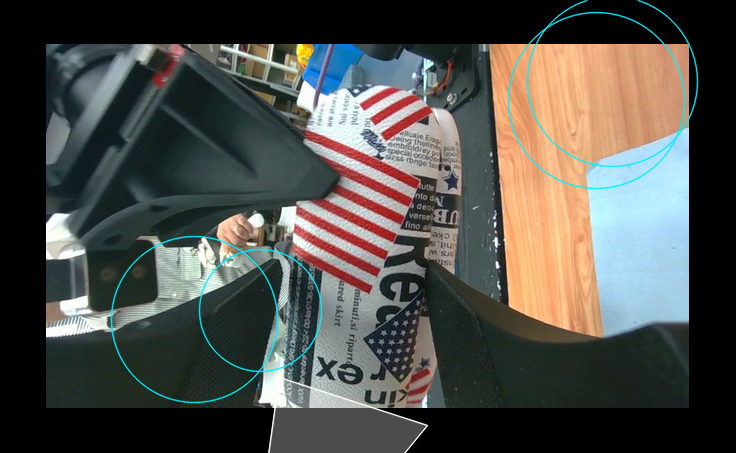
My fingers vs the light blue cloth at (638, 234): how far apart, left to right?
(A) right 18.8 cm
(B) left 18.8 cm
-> A
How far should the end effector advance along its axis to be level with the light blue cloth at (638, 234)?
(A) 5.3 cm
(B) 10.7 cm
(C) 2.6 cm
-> A
